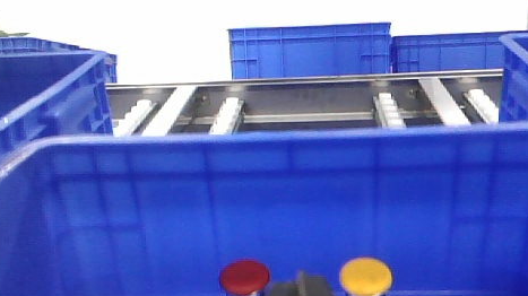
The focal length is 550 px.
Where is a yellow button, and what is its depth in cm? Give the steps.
Position in the image: (366, 278)
Edges: (340, 277), (391, 277)
Size in pixels = 391 - 340 = 51 px
True size ≈ 3.6 cm
Distance from the camera = focal length × true size / size in pixels = 550 × 3.6 / 51 = 38.8 cm
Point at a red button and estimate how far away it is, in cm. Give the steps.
Position in the image: (243, 277)
Edges: (219, 278), (269, 278)
Size in pixels = 269 - 219 = 50 px
True size ≈ 3.7 cm
Distance from the camera = focal length × true size / size in pixels = 550 × 3.7 / 50 = 40.7 cm
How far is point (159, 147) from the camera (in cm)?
44.1
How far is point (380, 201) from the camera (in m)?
0.451
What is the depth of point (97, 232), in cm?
47.4
